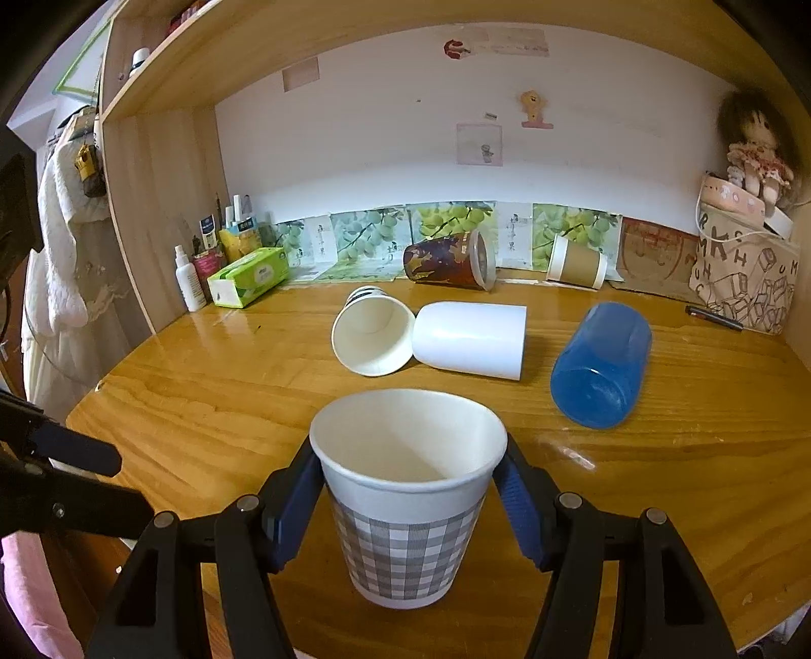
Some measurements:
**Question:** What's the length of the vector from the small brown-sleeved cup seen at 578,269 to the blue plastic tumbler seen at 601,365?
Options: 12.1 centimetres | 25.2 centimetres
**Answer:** 25.2 centimetres

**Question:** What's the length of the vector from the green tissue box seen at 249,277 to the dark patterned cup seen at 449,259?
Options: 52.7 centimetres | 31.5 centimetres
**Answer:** 31.5 centimetres

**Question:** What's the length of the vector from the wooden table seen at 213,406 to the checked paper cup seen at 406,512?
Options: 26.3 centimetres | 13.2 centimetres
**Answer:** 26.3 centimetres

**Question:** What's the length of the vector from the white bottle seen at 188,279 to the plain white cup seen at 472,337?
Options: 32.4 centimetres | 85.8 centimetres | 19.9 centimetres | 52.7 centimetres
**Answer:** 52.7 centimetres

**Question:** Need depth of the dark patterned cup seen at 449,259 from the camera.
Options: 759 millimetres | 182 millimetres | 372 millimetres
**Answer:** 372 millimetres

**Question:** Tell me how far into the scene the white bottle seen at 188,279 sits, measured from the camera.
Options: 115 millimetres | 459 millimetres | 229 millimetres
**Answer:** 459 millimetres

